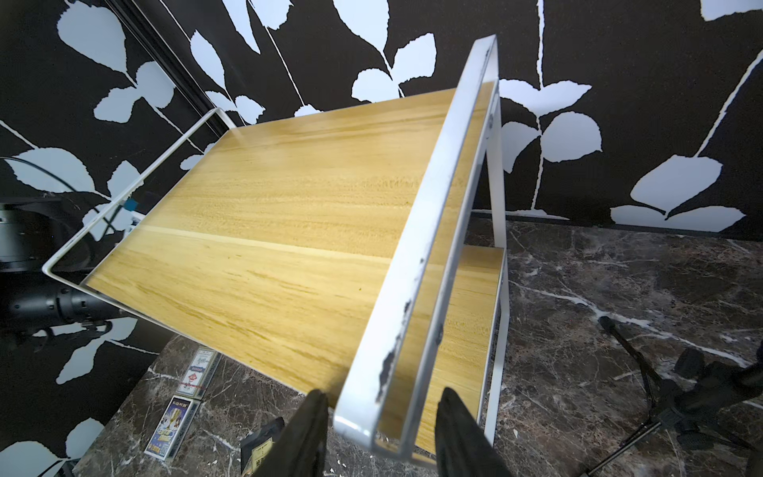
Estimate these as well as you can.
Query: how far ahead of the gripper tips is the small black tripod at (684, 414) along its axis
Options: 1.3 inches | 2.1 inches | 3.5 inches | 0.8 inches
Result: 3.5 inches
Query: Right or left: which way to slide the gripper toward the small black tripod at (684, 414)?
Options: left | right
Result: right
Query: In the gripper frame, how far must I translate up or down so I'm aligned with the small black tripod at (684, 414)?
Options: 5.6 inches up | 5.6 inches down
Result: 5.6 inches down
